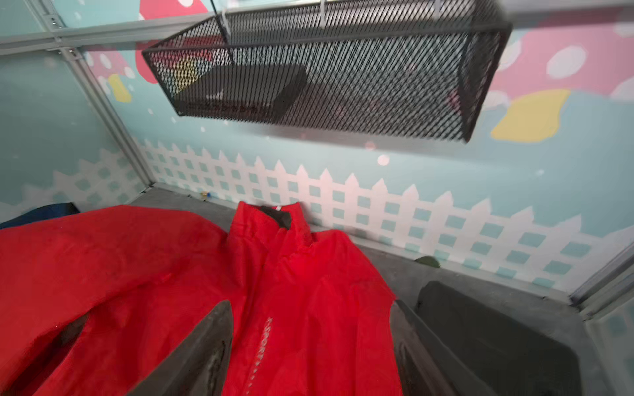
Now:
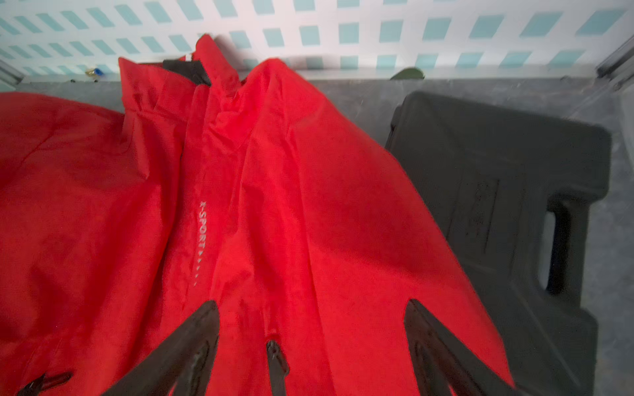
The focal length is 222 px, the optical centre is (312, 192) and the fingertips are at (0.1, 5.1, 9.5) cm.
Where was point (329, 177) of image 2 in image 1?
[378, 329]
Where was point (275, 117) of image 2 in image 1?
[338, 272]
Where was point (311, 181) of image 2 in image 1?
[365, 330]
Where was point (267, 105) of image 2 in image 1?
[334, 262]
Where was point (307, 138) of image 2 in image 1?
[365, 297]
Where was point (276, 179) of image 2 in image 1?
[333, 317]
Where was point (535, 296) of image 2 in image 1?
out of view
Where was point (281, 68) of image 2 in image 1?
[346, 240]
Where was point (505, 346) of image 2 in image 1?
out of view
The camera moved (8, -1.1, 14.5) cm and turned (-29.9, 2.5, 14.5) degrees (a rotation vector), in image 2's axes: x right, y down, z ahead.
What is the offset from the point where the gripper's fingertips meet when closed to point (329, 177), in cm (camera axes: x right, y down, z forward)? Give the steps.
Same point in image 1: (378, 329)
Lens distortion: small
Corrected for the turn = (378, 329) rotated by (29.9, -2.5, -14.5) degrees = (373, 183)
Shift in x = 373 − 329 = 44 px
Pixels from centre = 373 − 312 = 61 px
Depth = (focal length × move right − pixels from centre × move ahead) ÷ shift = (222 × 8 − 61 × 14.5) ÷ 44 = (1776 − 884.5) ÷ 44 = 891.5 ÷ 44 = 20.3 cm
Right of the camera = (x − centre x) × depth ÷ focal length = (329 − 312) × 20.3 ÷ 222 = 1.6 cm
Down from the camera = (y − centre y) × depth ÷ focal length = (177 − 192) × 20.3 ÷ 222 = -1.4 cm
From the fingertips = (right, down, depth) − fingertips = (1.6, -1.4, 20.3) − (0.1, 5.1, 9.5) = (1.5, -6.5, 10.8) cm
Between the fingers? no
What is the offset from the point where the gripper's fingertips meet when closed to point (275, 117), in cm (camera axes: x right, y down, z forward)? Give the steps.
Same point in image 1: (338, 272)
Lens distortion: small
Corrected for the turn = (338, 272) rotated by (29.9, -2.5, -14.5) degrees = (331, 146)
Shift in x = 331 − 275 = 56 px
Pixels from centre = 331 − 312 = 19 px
Depth = (focal length × move right − pixels from centre × move ahead) ÷ shift = (222 × 8 − 19 × 14.5) ÷ 56 = (1776 − 275.5) ÷ 56 = 1500.5 ÷ 56 = 26.8 cm
Right of the camera ≈ -4.4 cm
Down from the camera ≈ -8.4 cm
From the fingertips = (right, down, depth) − fingertips = (-4.4, -8.4, 26.8) − (0.1, 5.1, 9.5) = (-4.5, -13.5, 17.3) cm
Between the fingers? no
